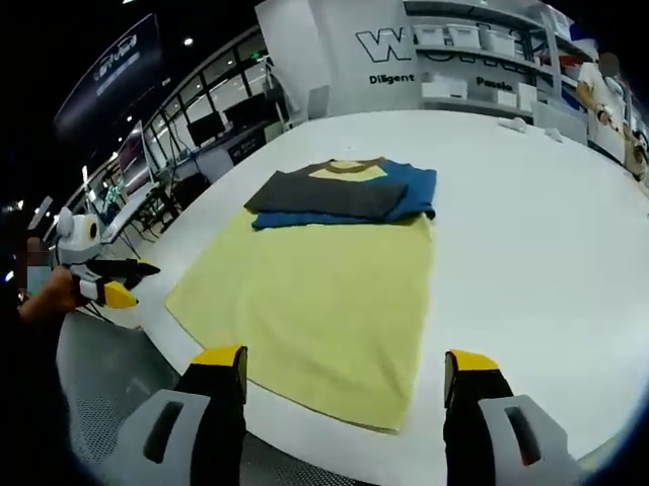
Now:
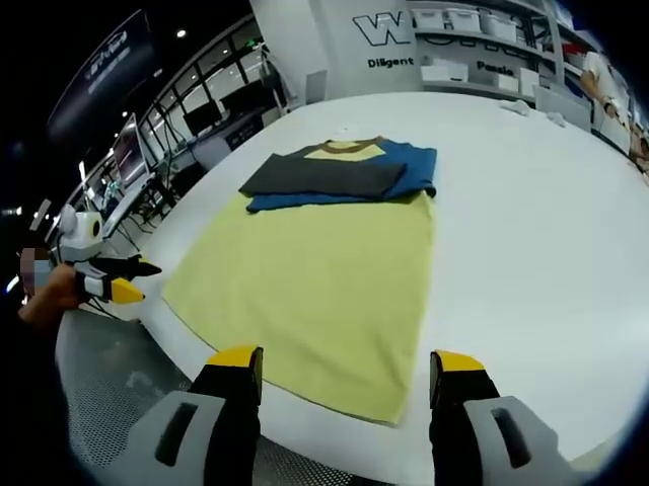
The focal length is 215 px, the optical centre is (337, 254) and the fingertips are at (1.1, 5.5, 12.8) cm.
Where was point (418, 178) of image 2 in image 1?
[418, 201]
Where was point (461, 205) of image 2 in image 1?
[459, 225]
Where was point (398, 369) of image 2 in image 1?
[399, 380]
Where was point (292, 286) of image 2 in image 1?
[296, 301]
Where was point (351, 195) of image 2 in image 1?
[354, 216]
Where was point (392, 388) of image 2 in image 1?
[394, 398]
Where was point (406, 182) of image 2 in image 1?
[406, 204]
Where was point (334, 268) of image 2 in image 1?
[337, 286]
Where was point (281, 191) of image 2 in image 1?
[286, 210]
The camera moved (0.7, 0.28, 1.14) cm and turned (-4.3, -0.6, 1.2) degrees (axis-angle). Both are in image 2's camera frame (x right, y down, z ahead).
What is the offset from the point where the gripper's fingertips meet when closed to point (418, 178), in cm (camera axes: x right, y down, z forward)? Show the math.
Same point in image 1: (418, 201)
Lens distortion: small
Without the rotation = (418, 201) rotated by (4.3, 0.6, -1.2) degrees = (421, 182)
Disparity in y = 182 - 178 = 4 px, too small to triangulate
Estimated depth ≈ 24.5 cm
Right of the camera ≈ 10.2 cm
Down from the camera ≈ -9.5 cm
Offset = (right, down, depth) - fingertips = (10.2, -9.5, 24.5) - (1.1, 5.5, 12.8) = (9.1, -15.0, 11.7) cm
Would closing now pinch that exact spot? no
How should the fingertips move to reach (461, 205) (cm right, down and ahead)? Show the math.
Same point in image 1: (459, 225)
Lens distortion: too large to triangulate
Estimated depth ≈ 22.1 cm
Right of the camera ≈ 14.9 cm
Down from the camera ≈ -5.9 cm
Offset = (right, down, depth) - fingertips = (14.9, -5.9, 22.1) - (1.1, 5.5, 12.8) = (13.8, -11.4, 9.3) cm
Would closing now pinch that exact spot? no
